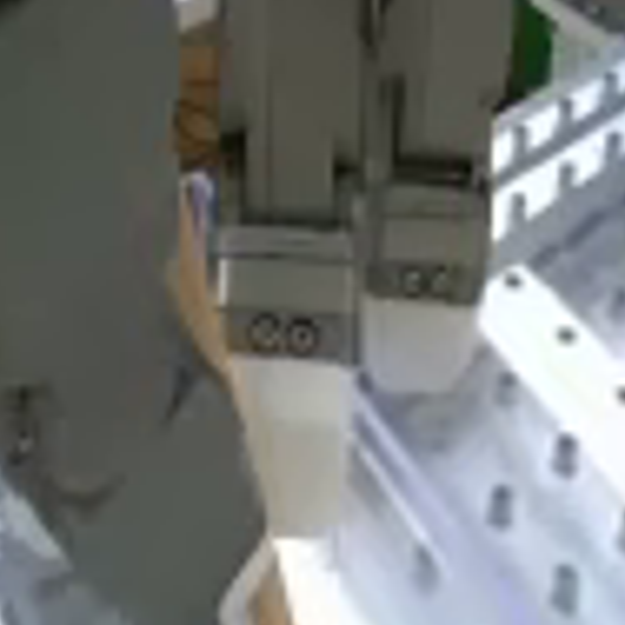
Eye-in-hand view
distance from camera to the point at <29, 615>?
a) 56.3 cm
b) 25.8 cm
c) 38.1 cm
=> b
The point at <621, 255> and the point at <555, 369>: distance?
a) 10.9 cm
b) 5.1 cm
=> b
How much farther from the viewer is the point at <555, 369> than the point at <555, 588>?
a) 4.7 cm
b) 7.5 cm
c) 2.9 cm
d) 1.8 cm
=> a
Work out which of the point at <535, 588> and the point at <588, 369> is closer to the camera.
a) the point at <588, 369>
b) the point at <535, 588>
=> b
